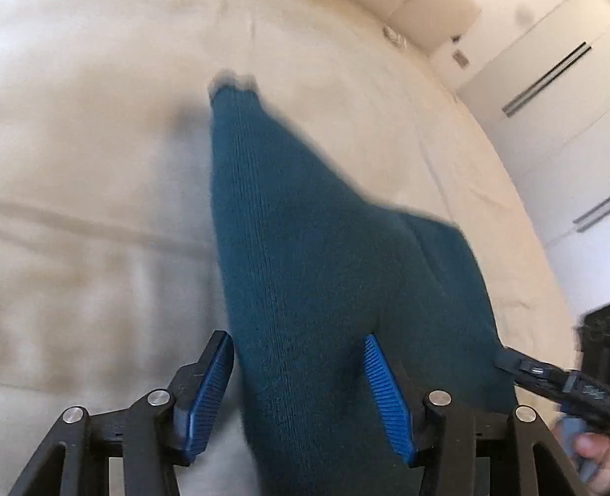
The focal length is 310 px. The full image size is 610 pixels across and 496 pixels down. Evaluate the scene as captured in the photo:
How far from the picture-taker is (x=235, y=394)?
13.1cm

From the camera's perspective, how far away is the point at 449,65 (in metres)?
1.898

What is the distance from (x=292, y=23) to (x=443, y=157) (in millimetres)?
426

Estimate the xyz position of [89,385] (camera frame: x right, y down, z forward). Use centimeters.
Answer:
(-8.9, 5.6, 9.4)

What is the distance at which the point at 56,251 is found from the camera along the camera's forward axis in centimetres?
10.8

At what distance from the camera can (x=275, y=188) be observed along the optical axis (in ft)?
0.520

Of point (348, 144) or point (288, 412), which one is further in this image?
point (348, 144)

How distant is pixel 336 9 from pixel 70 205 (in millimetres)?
1289

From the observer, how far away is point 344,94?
1.393ft

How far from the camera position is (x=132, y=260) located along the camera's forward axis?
13.4cm

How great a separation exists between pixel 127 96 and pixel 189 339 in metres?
0.180

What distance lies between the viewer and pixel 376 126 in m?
0.428

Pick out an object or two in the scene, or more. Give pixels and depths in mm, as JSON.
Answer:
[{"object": "cream-sheeted bed", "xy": [59, 187], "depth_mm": 120}]

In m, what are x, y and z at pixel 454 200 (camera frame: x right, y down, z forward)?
(0.255, -0.083, 0.478)

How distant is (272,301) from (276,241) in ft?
0.100

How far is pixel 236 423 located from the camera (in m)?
0.124

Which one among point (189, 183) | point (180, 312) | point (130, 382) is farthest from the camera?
point (189, 183)
